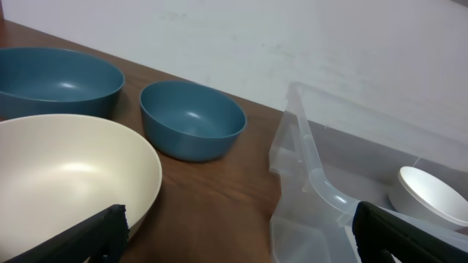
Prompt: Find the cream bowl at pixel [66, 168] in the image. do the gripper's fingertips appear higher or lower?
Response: lower

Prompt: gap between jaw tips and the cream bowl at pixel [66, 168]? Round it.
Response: 10 inches

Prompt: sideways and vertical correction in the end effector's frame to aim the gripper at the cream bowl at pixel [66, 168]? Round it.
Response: left 8 inches, down 3 inches

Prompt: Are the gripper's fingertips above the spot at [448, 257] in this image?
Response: yes

